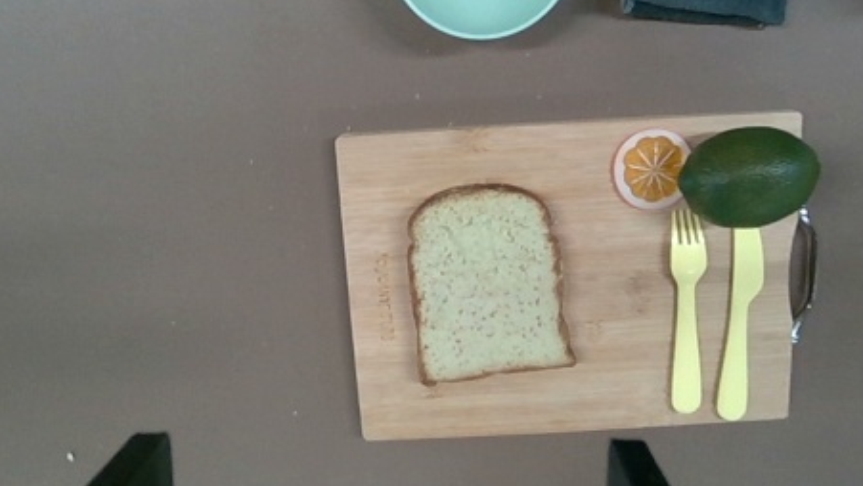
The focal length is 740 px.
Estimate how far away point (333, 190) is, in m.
0.55
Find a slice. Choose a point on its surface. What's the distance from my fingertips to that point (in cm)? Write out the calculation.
Where the fingertips would meet: at (395, 456), depth ~ 16.4 cm
Slice: at (490, 282), depth ~ 54.3 cm
Forward = object depth - fingertip depth = 54.3 - 16.4 = 37.9 cm
Right of the fingertips ~ 4.4 cm
Down from the fingertips ~ 1.0 cm
Total distance = sqrt(forward**2 + right**2 + down**2) = sqrt(37.9**2 + 4.4**2 + 1.0**2) = 38.2 cm
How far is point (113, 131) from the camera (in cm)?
54.0
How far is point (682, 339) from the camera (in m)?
0.55
